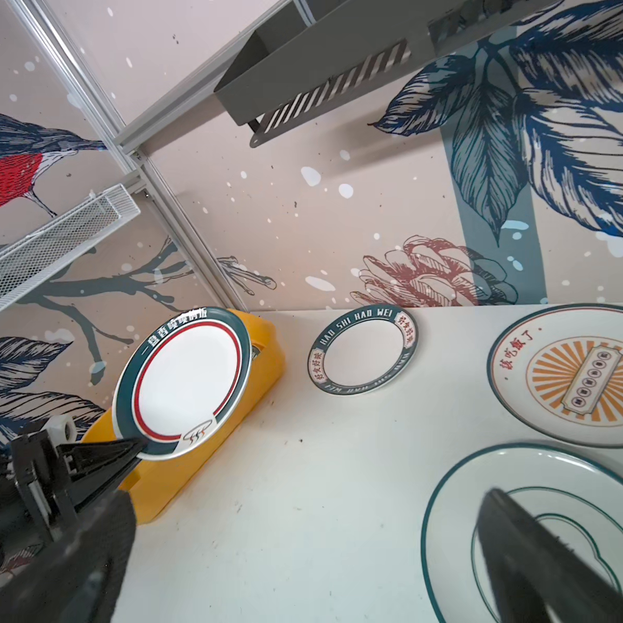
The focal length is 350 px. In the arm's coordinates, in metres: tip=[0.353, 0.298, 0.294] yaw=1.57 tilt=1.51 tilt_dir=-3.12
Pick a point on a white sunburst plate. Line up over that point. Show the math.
White sunburst plate: pixel (597, 373)
Going straight down, the gripper lands: below the picture
Offset right in the picture ≈ 0.212 m
Offset up in the picture ≈ 0.221 m
Picture right, in the arm's axes = (cos(yaw), sin(yaw)) = (cos(1.57), sin(1.57)) = (0.001, 1.000)
Picture up, in the arm's axes = (-sin(yaw), cos(yaw)) = (-1.000, 0.001)
Move = offset right · picture right + offset up · picture up = 0.212 · (0.001, 1.000) + 0.221 · (-1.000, 0.001) = (-0.221, 0.212) m
Target = tip + move = (0.353, 0.298) + (-0.221, 0.212) = (0.132, 0.510) m
Length of the move = √((-0.221)² + 0.212²) = 0.306 m
Lined up before moving (within 0.02 m)? 0.306 ≥ 0.02, so no
